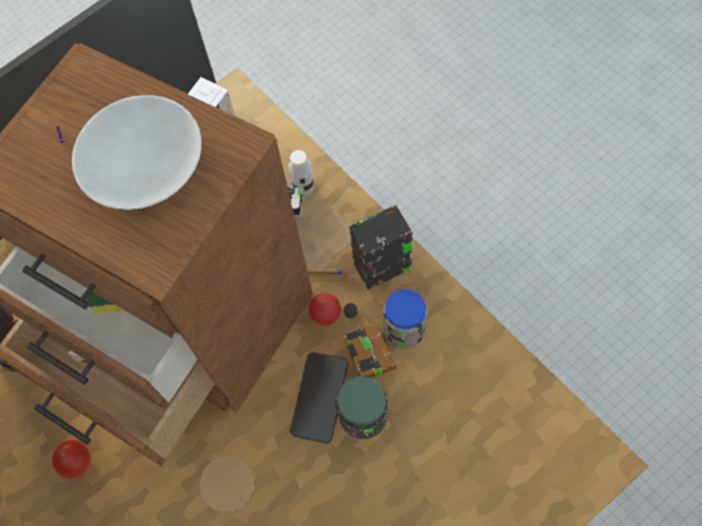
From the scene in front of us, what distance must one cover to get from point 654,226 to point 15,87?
1720mm

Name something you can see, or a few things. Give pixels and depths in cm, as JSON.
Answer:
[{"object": "box", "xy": [381, 247], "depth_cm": 144.3}, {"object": "jar", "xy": [405, 319], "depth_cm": 143.5}, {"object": "bowl", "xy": [137, 152], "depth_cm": 108.5}]

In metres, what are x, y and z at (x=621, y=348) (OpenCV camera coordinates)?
(0.703, 0.223, 2.279)

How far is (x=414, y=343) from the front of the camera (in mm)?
1509

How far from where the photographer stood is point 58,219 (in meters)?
1.054

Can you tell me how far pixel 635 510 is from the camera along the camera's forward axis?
2113mm

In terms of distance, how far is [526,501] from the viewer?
1.419 m

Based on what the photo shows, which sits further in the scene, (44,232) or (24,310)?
(24,310)

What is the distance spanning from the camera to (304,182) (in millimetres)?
1628

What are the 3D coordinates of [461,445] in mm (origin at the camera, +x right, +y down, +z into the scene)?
(186, 311, 1459)

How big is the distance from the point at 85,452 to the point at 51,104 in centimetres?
63.2

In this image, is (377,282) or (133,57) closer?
(377,282)

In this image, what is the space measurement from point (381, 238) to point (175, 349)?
0.447 m

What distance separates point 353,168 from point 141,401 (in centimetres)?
133.3

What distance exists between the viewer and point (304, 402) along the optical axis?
58.74 inches

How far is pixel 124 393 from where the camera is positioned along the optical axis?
136.8cm

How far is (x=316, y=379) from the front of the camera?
1.508 meters

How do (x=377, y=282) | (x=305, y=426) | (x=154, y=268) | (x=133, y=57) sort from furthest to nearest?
(x=133, y=57), (x=377, y=282), (x=305, y=426), (x=154, y=268)
